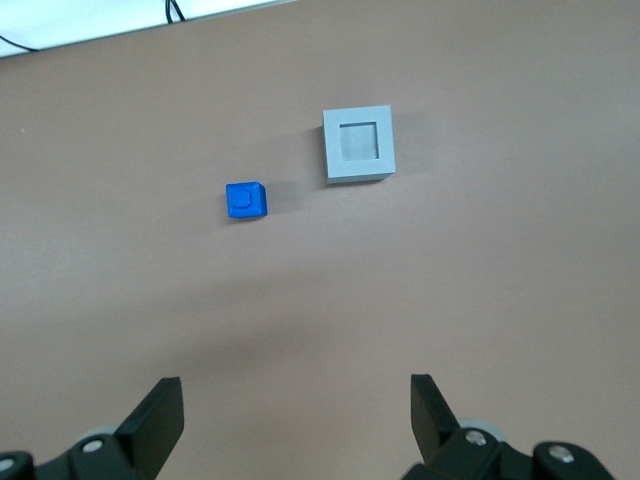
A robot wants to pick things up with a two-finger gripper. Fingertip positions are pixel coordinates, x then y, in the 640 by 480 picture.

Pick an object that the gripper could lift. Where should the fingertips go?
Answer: [[223, 201], [270, 200]]

